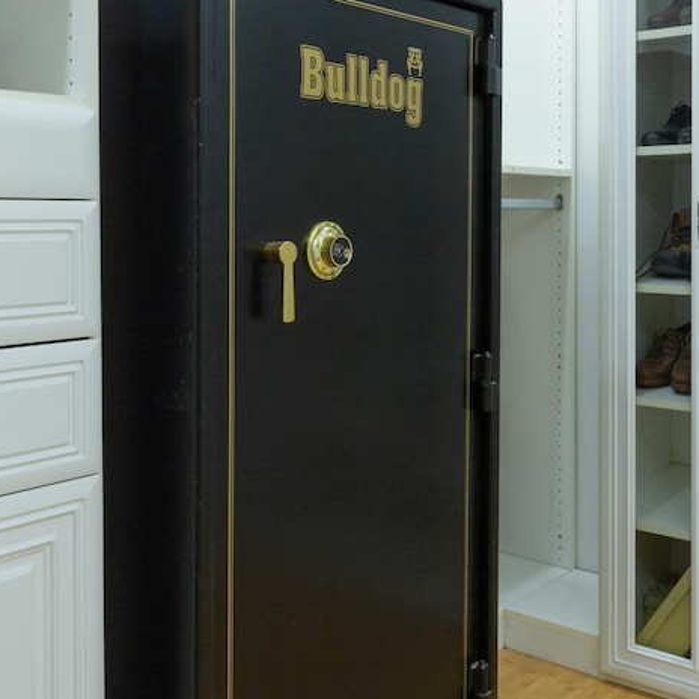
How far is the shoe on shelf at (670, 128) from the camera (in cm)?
238.9
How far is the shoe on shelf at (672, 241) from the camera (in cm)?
239.6
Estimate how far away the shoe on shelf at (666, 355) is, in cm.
243.8
